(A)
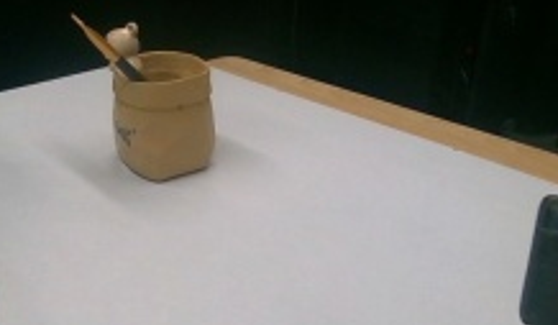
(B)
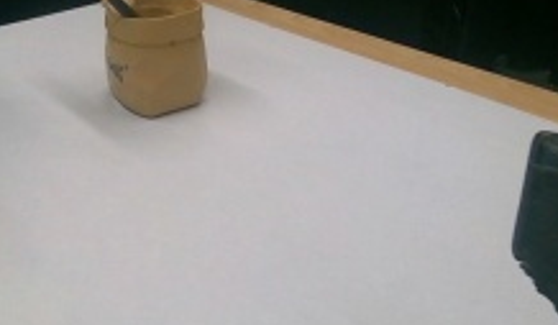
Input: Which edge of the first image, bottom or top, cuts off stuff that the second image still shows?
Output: Bottom.
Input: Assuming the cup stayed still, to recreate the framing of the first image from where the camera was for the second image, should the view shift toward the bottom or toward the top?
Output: Toward the top.
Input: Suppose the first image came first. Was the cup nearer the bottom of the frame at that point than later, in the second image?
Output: Yes.
